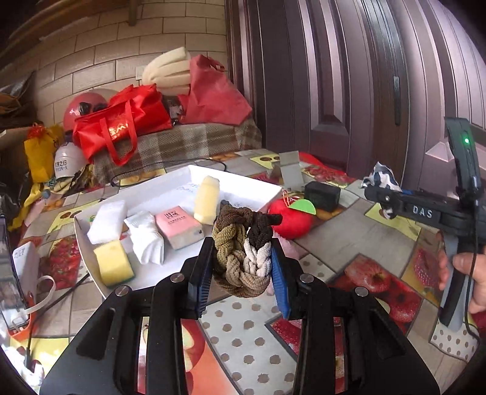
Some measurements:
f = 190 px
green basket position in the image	not found
pixel of the white tray	(x=237, y=178)
white sponge pixel	(x=108, y=222)
grip width for the pale foam block @ (x=207, y=200)	3.2 centimeters
